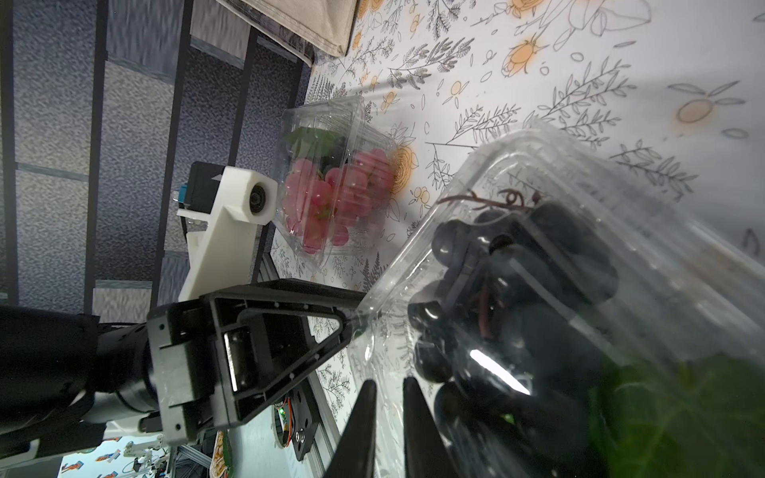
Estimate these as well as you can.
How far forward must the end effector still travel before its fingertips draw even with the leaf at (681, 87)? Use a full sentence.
The remaining forward travel before the fingers are even with the leaf at (681, 87) is 5.7cm.
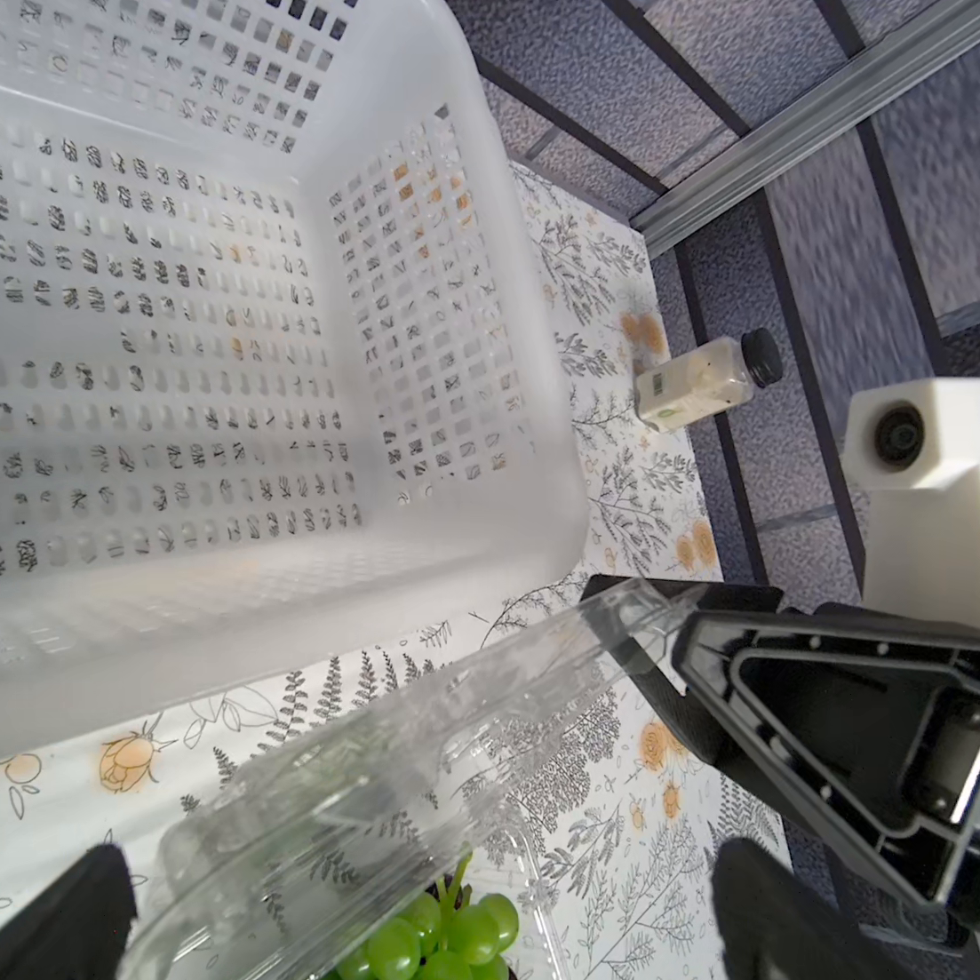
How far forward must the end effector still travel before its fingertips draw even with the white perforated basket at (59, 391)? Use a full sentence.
The remaining forward travel before the fingers are even with the white perforated basket at (59, 391) is 16.3cm.
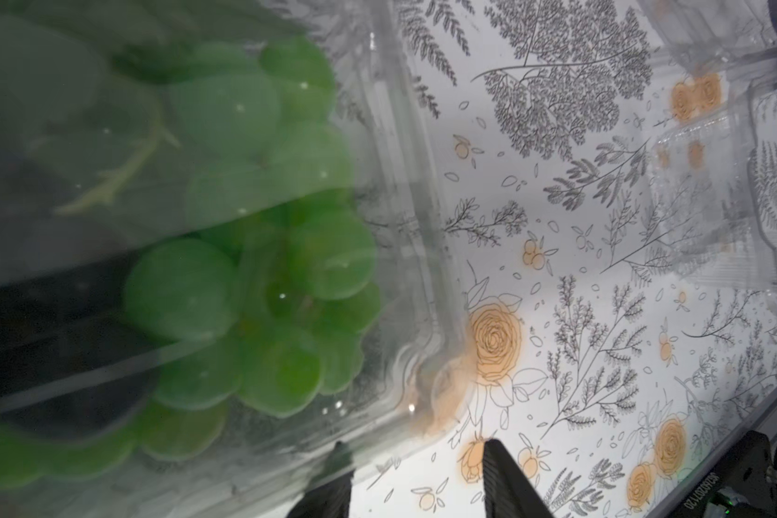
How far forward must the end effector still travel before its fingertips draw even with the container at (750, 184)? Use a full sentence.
The remaining forward travel before the fingers are even with the container at (750, 184) is 22.8cm.
